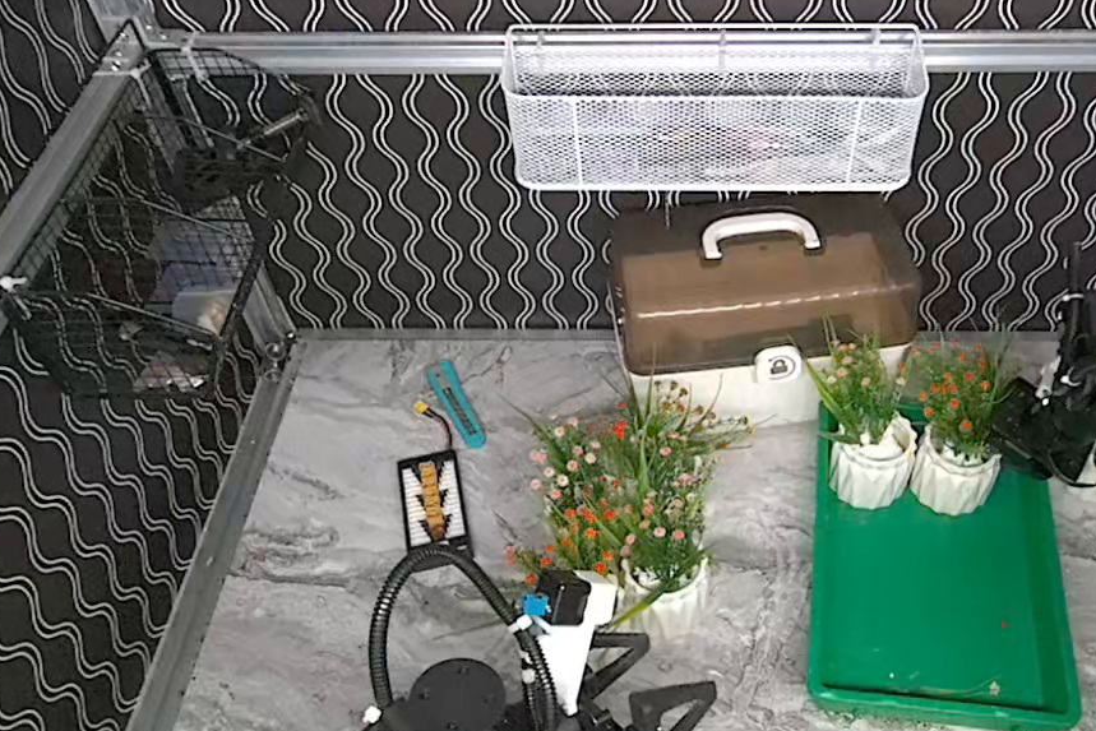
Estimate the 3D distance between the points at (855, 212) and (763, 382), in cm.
22.1
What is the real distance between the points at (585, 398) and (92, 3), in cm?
62.6
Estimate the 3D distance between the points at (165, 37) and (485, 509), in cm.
56.5
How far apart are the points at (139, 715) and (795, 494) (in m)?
0.72
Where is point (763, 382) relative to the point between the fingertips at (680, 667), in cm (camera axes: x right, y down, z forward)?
8.8, -23.4, 29.6
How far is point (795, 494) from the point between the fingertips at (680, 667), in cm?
38.9
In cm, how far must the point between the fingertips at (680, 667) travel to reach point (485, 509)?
41.0
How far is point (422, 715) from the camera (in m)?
0.56
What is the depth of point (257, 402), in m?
1.22
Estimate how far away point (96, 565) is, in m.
0.90
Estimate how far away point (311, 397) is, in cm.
116.7
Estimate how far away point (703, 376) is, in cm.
100.2
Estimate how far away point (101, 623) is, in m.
0.91
